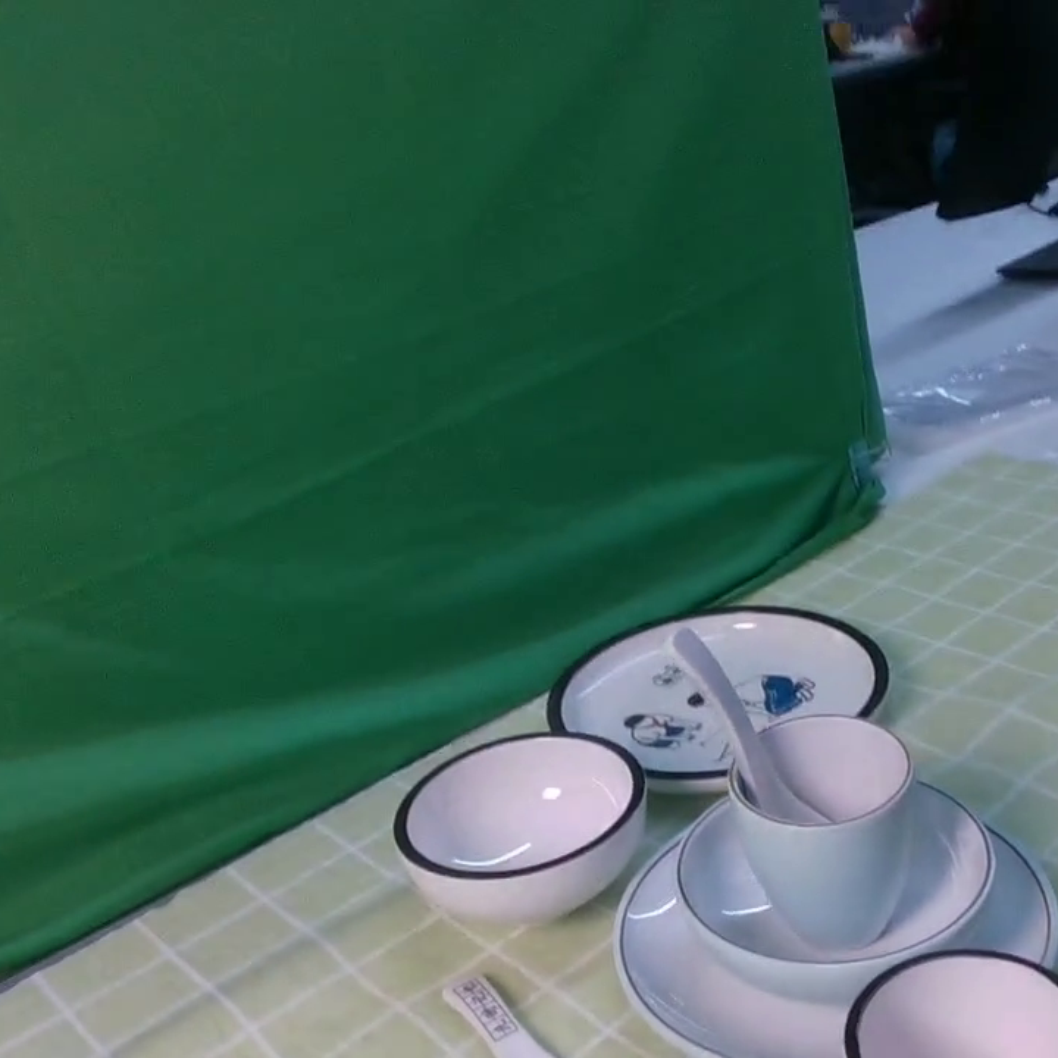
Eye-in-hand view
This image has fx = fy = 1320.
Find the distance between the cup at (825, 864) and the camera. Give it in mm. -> 503 millimetres
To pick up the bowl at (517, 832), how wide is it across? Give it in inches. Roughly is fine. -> 4 inches
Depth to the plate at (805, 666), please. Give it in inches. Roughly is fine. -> 30 inches
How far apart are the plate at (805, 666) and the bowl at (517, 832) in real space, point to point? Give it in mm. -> 221 millimetres
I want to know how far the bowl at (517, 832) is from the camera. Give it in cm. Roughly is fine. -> 62 centimetres
